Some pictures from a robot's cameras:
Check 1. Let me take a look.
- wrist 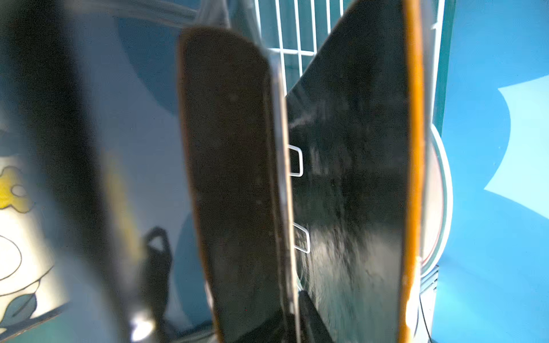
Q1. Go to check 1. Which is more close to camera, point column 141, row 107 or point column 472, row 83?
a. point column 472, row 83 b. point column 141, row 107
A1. b

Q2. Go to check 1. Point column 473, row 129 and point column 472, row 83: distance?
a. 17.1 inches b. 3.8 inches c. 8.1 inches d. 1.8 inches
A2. b

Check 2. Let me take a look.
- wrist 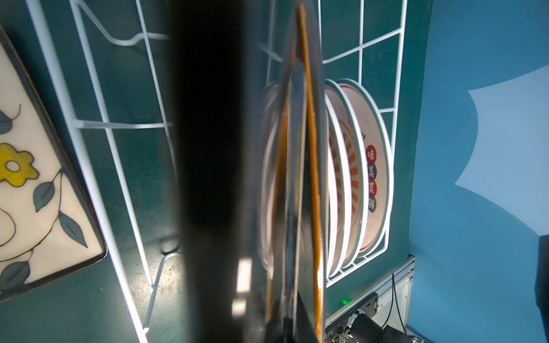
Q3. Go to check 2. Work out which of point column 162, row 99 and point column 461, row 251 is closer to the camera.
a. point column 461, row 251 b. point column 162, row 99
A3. b

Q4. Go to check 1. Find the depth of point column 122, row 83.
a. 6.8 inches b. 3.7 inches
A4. a

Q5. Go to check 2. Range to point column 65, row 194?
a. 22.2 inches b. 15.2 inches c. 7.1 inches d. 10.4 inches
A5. c

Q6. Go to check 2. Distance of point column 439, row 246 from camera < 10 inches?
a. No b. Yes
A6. a

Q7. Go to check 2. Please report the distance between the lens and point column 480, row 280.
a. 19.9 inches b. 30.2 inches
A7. a

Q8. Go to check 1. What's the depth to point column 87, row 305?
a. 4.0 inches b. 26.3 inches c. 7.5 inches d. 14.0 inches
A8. c

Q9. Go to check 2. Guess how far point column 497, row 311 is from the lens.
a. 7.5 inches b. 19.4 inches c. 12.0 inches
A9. b

